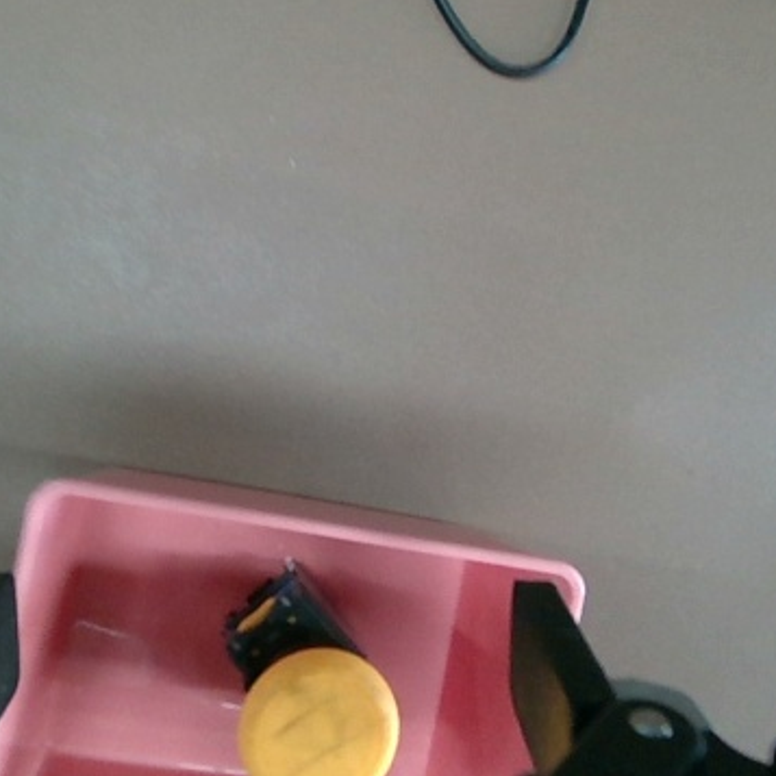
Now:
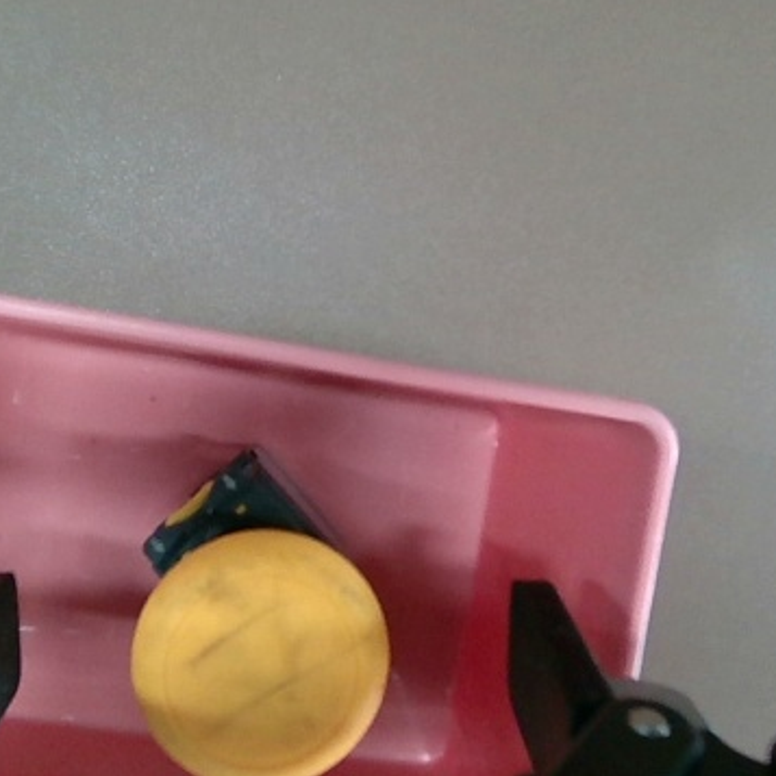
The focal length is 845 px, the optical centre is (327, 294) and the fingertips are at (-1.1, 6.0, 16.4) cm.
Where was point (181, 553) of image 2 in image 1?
[259, 656]
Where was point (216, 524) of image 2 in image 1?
[276, 631]
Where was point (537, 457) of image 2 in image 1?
[493, 583]
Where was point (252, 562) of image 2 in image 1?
[316, 671]
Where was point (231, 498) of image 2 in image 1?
[286, 612]
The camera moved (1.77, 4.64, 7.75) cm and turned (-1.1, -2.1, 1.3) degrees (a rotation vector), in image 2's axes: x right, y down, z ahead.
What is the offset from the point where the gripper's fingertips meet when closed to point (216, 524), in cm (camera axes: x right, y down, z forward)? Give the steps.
Match in image 1: (276, 631)
Lens distortion: small
Without the rotation = (276, 631) rotated by (1.1, 2.1, -1.3) degrees = (315, 613)
Shift in x = 315 - 216 = 99 px
Pixels from centre = 315 - 327 = -12 px
Depth = (focal length × move right - pixels from centre × move ahead) / shift = (845 × 1.77 - (-12) × 7.75) / 99 = (1495.65 - (-93)) / 99 = 1588.65 / 99 = 16.0 cm
Right of the camera = (x - centre x) × depth / focal length = (216 - 327) × 16.0 / 845 = -2.1 cm
Down from the camera = (y - centre y) × depth / focal length = (524 - 294) × 16.0 / 845 = 4.4 cm
From the fingertips = (right, down, depth) - fingertips = (-2.1, 4.4, 16.0) - (-1.1, 6.0, 16.4) = (-1.0, -1.6, -0.4) cm
Would the fingertips close on that exact spot? maybe
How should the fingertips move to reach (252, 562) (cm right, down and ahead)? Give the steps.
Match in image 1: (316, 671)
Lens distortion: small
Without the rotation = (316, 671) rotated by (1.1, 2.1, -1.3) degrees = (355, 652)
Shift in x = 355 - 252 = 103 px
Pixels from centre = 355 - 327 = 28 px
Depth = (focal length × move right - pixels from centre × move ahead) / shift = (845 × 1.77 - 28 × 7.75) / 103 = (1495.65 - 217) / 103 = 1278.65 / 103 = 12.4 cm
Right of the camera = (x - centre x) × depth / focal length = (252 - 327) × 12.4 / 845 = -1.1 cm
Down from the camera = (y - centre y) × depth / focal length = (562 - 294) × 12.4 / 845 = 3.9 cm
From the fingertips = (right, down, depth) - fingertips = (-1.1, 3.9, 12.4) - (-1.1, 6.0, 16.4) = (0.0, -2.1, -4.0) cm
Would the fingertips close on that exact spot? no
